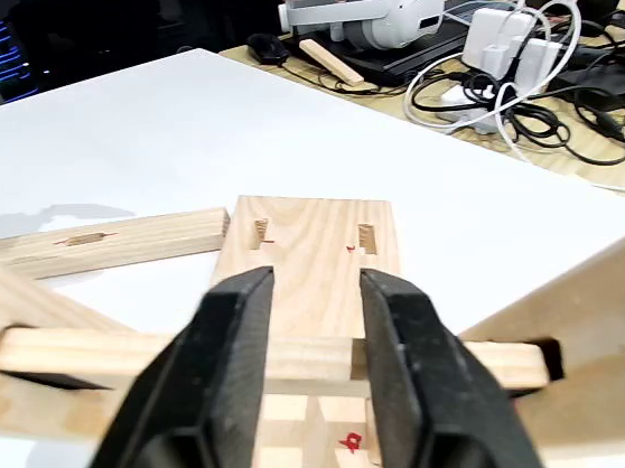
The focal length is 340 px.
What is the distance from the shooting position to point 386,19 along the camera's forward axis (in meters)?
0.556

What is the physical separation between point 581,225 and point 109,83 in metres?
0.587

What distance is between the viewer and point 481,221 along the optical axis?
0.278 meters

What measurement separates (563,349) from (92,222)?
0.331 metres

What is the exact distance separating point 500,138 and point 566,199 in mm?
117

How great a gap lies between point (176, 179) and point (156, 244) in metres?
0.106

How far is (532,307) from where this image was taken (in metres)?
0.093

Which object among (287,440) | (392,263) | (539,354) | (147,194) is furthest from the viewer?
(147,194)

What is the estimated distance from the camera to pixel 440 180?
1.042 feet

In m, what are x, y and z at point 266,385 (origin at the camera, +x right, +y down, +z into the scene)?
(-0.013, 0.041, 0.090)

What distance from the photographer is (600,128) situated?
392mm

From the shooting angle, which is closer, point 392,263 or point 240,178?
point 392,263

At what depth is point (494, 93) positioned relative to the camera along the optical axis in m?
0.430

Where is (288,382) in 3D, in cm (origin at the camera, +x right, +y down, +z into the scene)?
(-0.7, 4.0, 9.0)

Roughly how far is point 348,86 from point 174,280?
0.423 metres

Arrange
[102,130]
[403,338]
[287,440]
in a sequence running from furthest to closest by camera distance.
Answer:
1. [102,130]
2. [287,440]
3. [403,338]

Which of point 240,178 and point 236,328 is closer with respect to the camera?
point 236,328

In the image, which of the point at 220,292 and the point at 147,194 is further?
the point at 147,194

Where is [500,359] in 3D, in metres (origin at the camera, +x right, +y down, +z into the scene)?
(0.048, 0.032, 0.085)

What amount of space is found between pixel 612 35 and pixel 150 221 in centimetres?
77.8

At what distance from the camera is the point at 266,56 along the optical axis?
61.5cm

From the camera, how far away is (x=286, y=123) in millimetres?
402

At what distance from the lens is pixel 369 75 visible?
0.544 m
